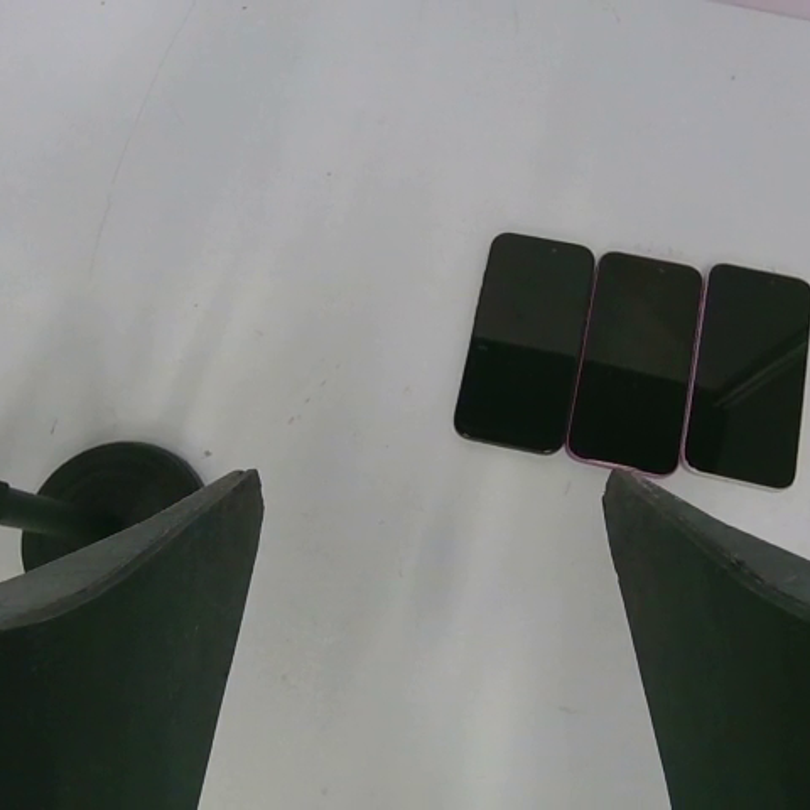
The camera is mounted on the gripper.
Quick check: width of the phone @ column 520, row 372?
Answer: approximately 7.0 cm
